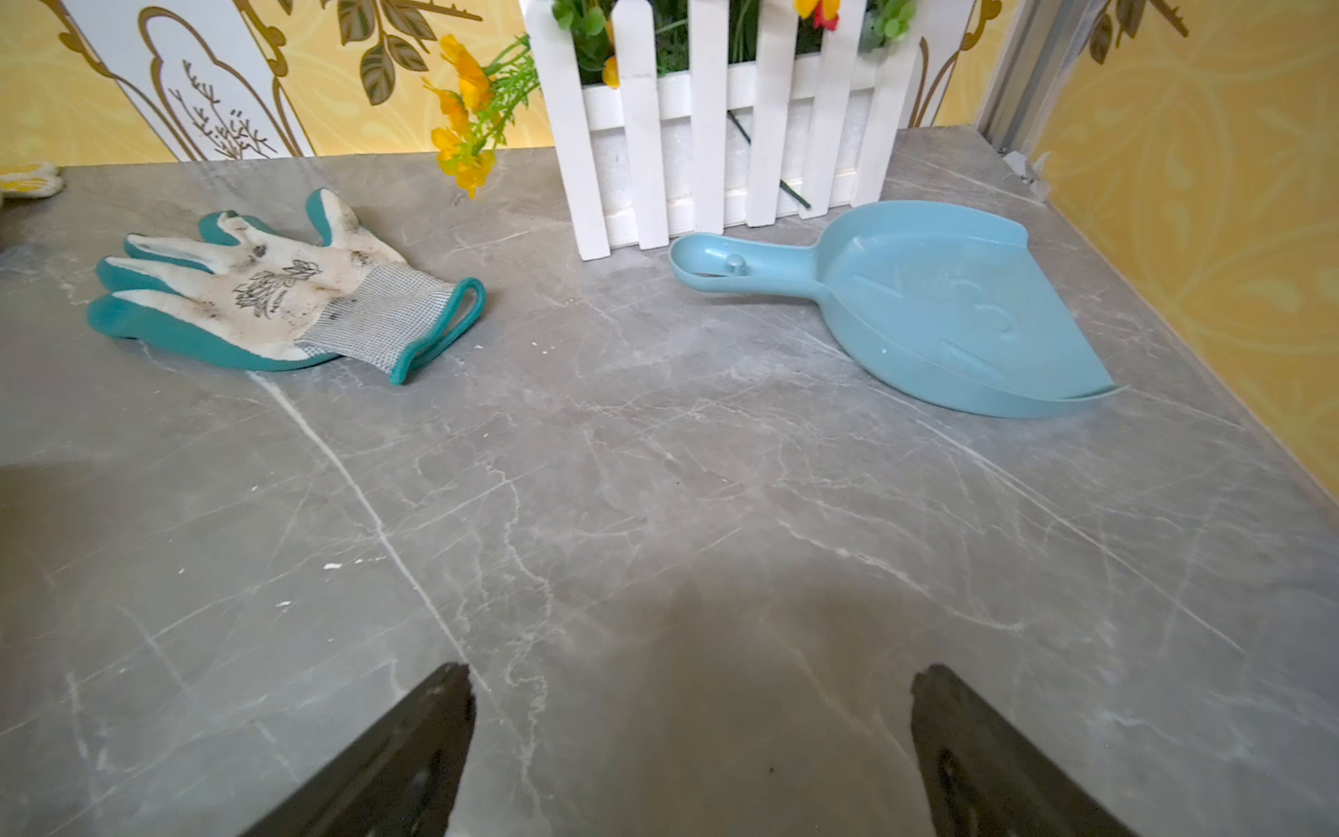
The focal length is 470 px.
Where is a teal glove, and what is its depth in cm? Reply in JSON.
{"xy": [275, 296], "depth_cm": 25.4}
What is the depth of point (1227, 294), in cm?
27.1
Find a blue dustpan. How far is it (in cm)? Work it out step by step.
Location: (934, 304)
Endpoints: (692, 234), (1089, 344)
Apparent size = √((1089 - 692)² + (344 - 234)²) = 412 px
True size ≈ 20.5 cm
Depth = focal length · true size / apparent size = 470 · 20.5 / 412 = 23.4 cm
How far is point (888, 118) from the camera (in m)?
0.279
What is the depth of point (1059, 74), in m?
0.373
